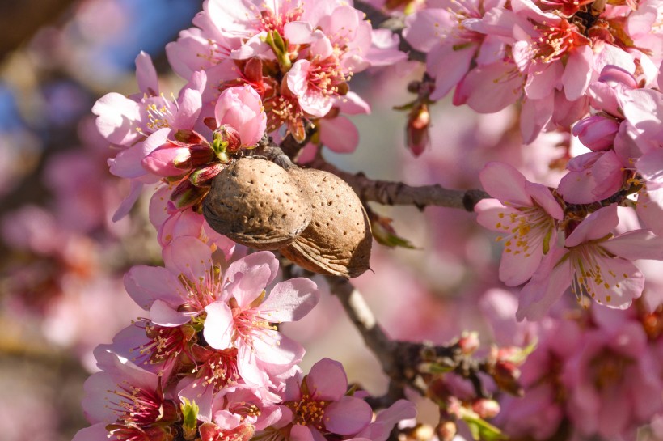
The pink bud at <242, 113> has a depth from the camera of 27.0 centimetres.
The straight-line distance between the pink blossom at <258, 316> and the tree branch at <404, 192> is 6.9 centimetres.
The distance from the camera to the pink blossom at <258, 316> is 27.9 centimetres.
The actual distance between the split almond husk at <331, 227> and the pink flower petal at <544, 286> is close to 5.6 centimetres.
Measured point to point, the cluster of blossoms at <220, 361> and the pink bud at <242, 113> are 6.0 centimetres apart.
